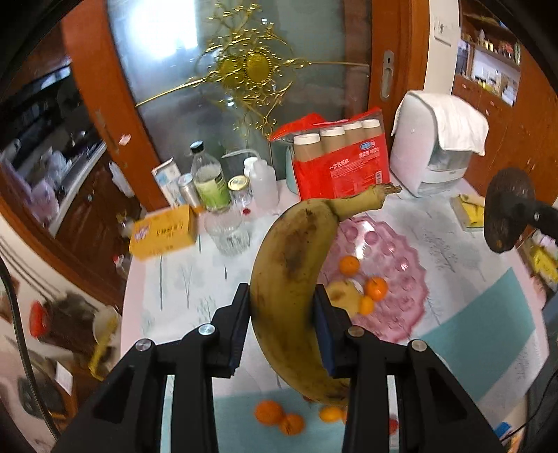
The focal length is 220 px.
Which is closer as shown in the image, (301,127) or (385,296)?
(385,296)

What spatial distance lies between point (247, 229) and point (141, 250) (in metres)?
0.284

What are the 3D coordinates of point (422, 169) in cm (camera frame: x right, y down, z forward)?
(37.2, -17.1, 44.0)

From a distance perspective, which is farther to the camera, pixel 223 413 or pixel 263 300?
pixel 223 413

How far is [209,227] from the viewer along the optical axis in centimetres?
50.8

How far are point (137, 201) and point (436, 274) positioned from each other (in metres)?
2.031

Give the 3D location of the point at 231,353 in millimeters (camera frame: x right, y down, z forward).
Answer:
(-17, 43, 69)

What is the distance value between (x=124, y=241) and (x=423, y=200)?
1.807m

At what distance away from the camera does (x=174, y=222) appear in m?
0.487

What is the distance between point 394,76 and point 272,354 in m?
0.676

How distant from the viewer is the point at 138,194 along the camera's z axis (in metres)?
0.562

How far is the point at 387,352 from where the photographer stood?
66mm

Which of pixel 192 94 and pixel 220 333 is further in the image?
pixel 192 94

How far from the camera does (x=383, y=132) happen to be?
44.5cm

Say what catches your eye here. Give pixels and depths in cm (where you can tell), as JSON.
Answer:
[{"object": "red pack", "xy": [340, 164], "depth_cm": 42.4}, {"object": "banana", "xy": [289, 289], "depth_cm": 9.9}, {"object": "pink glass bowl", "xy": [401, 244]}]

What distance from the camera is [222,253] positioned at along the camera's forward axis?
18.62 inches

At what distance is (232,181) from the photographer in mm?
534

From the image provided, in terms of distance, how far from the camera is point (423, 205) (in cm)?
50.9
